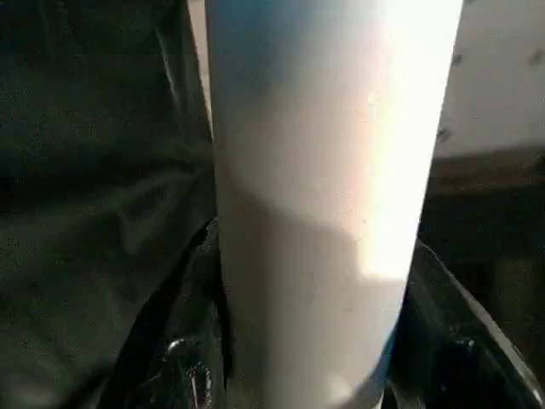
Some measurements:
- If I'm looking through this camera, how far away is point x=334, y=204?
(1) 10 centimetres (2) 6 centimetres
- (2)
- From this vantage point, how far off is the tube at x=315, y=213?
(1) 6 centimetres (2) 9 centimetres (3) 4 centimetres
- (1)
- please estimate depth for point x=173, y=297
(1) 31 centimetres (2) 7 centimetres (3) 14 centimetres (4) 65 centimetres
- (2)
- Is the camera more than 2 centimetres away from point x=328, y=232?
(1) Yes (2) No
- (1)
- Point x=427, y=379 — depth?
(1) 5 centimetres (2) 3 centimetres (3) 7 centimetres
- (3)
- Report the point-to-point distance between point x=280, y=238 and point x=328, y=232. (Unit: centimetres) No need to be exact.
- 1 centimetre
- How far apart, point to point, are the tube at x=315, y=213 and point x=173, y=297?
(1) 13 centimetres (2) 7 centimetres (3) 2 centimetres (4) 3 centimetres
- (4)
- Depth to point x=434, y=349, please.
(1) 21 centimetres (2) 7 centimetres (3) 12 centimetres
- (2)
